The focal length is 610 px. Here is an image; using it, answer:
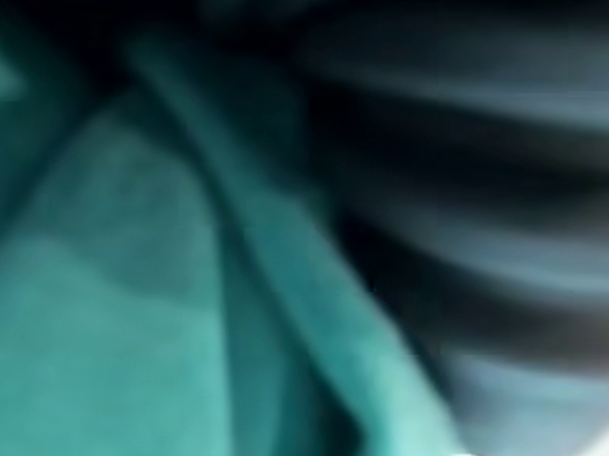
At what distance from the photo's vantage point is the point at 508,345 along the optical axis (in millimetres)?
82

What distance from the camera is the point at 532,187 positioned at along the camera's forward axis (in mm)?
75

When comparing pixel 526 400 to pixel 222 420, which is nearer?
pixel 222 420

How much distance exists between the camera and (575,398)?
0.09 metres

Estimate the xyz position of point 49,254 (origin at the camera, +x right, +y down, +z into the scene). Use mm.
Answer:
(-28, 3, 64)

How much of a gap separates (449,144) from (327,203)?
15mm

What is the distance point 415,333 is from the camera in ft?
0.27

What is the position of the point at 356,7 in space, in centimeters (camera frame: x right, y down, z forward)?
(0.5, -2.4, 7.6)

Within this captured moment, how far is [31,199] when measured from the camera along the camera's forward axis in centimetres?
7.0

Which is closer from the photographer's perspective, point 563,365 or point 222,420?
point 222,420

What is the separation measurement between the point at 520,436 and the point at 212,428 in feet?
0.18

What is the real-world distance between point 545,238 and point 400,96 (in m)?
0.02

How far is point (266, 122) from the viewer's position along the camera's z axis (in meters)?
0.08

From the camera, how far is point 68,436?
0.175 ft

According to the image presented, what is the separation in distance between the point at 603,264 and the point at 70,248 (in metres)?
0.06

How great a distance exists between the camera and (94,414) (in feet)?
0.18

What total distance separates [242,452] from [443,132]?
4.4 cm

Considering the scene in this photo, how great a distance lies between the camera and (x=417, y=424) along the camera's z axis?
74 mm

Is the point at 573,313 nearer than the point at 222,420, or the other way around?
the point at 222,420

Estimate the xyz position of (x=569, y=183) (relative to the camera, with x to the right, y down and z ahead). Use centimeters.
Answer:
(2.8, -0.4, 7.5)
